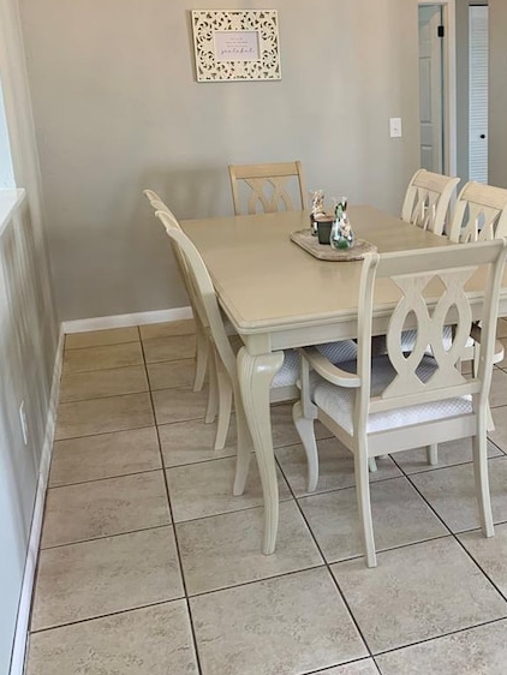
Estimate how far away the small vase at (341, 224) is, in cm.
278.7
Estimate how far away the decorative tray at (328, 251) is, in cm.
278.5
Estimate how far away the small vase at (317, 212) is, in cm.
309.2
